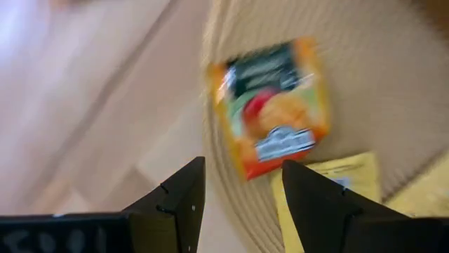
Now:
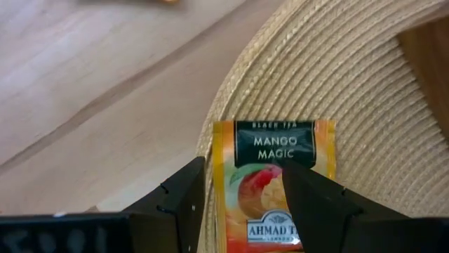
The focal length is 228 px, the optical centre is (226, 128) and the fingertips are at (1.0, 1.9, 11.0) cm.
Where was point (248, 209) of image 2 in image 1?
[253, 132]
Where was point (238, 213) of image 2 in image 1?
[245, 139]
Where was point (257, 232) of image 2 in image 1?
[266, 151]
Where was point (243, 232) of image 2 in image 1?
[254, 154]
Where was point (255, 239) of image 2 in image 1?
[265, 158]
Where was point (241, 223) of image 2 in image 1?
[250, 147]
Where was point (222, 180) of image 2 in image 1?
[224, 116]
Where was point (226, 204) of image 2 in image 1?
[233, 135]
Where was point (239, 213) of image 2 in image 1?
[246, 139]
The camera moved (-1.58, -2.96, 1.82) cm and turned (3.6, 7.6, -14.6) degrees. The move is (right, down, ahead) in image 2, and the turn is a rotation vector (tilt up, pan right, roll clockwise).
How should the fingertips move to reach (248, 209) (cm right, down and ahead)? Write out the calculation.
In image 1: (253, 132)
Lens distortion: small
Corrected for the turn = (253, 132) rotated by (-3.6, -7.6, 14.6) degrees = (219, 149)
Shift in y = 149 - 209 = -60 px
Pixels from centre = 149 - 128 = 21 px
Depth = (focal length * move down - pixels from centre * move ahead) / shift = (228 * (-2.96) - 21 * 1.82) / (-60) = (-674.88 - 38.22) / (-60) = -713.1 / (-60) = 11.9 cm
Right of the camera = (x - centre x) * depth / focal length = (248 - 226) * 11.9 / 228 = 1.1 cm
Down from the camera = (y - centre y) * depth / focal length = (209 - 128) * 11.9 / 228 = 4.2 cm
From the fingertips = (right, down, depth) - fingertips = (1.1, 4.2, 11.9) - (1.0, 1.9, 11.0) = (0.1, 2.3, 0.9) cm
Between the fingers? no
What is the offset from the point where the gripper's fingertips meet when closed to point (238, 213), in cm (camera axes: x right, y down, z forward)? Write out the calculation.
In image 1: (245, 139)
Lens distortion: small
Corrected for the turn = (245, 139) rotated by (-3.6, -7.6, 14.6) degrees = (210, 154)
Shift in y = 154 - 213 = -59 px
Pixels from centre = 154 - 128 = 26 px
Depth = (focal length * move down - pixels from centre * move ahead) / shift = (228 * (-2.96) - 26 * 1.82) / (-59) = (-674.88 - 47.32) / (-59) = -722.2 / (-59) = 12.2 cm
Right of the camera = (x - centre x) * depth / focal length = (238 - 226) * 12.2 / 228 = 0.6 cm
Down from the camera = (y - centre y) * depth / focal length = (213 - 128) * 12.2 / 228 = 4.5 cm
From the fingertips = (right, down, depth) - fingertips = (0.6, 4.5, 12.2) - (1.0, 1.9, 11.0) = (-0.4, 2.6, 1.2) cm
Between the fingers? no
